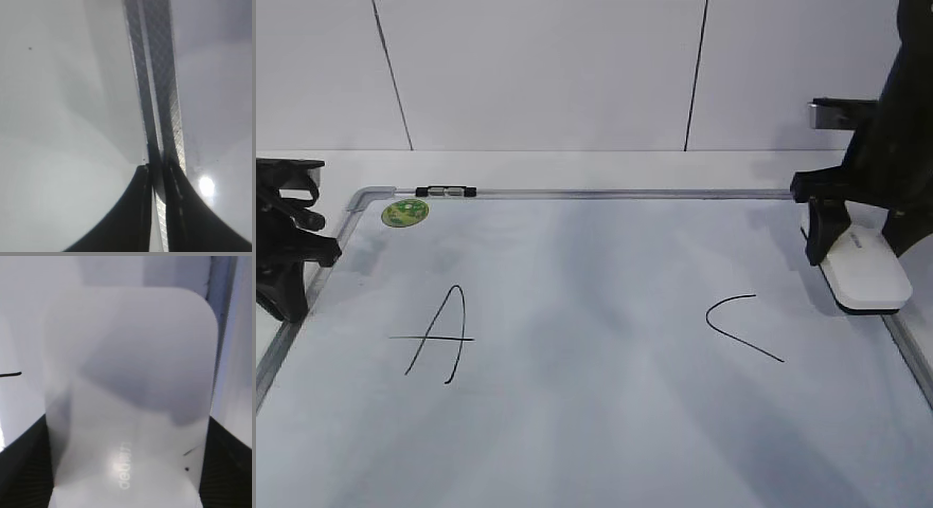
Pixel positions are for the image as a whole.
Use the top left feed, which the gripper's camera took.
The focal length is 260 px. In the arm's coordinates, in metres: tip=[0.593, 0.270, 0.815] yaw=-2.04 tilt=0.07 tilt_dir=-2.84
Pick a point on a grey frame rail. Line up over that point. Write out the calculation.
Grey frame rail: at (154, 79)
Where the gripper would land: (156, 157)
Offset right in the image ≈ -0.002 m
Offset up in the image ≈ 0.043 m
Image right, in the arm's axes = (cos(yaw), sin(yaw)) = (cos(-2.04), sin(-2.04)) = (-0.452, -0.892)
Image up, in the arm's axes = (-sin(yaw), cos(yaw)) = (0.892, -0.452)
Move = offset right * image right + offset up * image up = -0.002 * (-0.452, -0.892) + 0.043 * (0.892, -0.452) = (0.039, -0.018) m
Target = tip + move = (0.593, 0.270) + (0.039, -0.018) = (0.632, 0.252) m
Length of the move = sqrt(0.039^2 + (-0.018)^2) = 0.043 m
Already lined up (within 0.02 m)? 0.043 >= 0.02, so no
